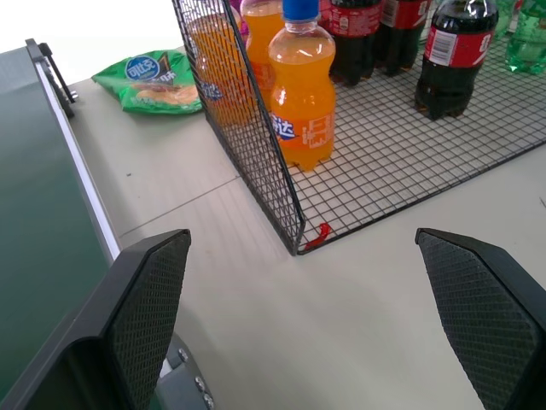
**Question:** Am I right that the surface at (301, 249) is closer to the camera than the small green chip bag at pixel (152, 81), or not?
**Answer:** yes

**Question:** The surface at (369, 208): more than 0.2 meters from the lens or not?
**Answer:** yes

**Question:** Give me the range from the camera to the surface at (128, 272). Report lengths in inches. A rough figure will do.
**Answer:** 3

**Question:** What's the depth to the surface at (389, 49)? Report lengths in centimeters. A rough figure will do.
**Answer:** 44

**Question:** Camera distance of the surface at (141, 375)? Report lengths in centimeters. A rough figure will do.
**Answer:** 7

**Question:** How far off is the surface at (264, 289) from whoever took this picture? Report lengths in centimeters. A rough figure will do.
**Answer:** 27

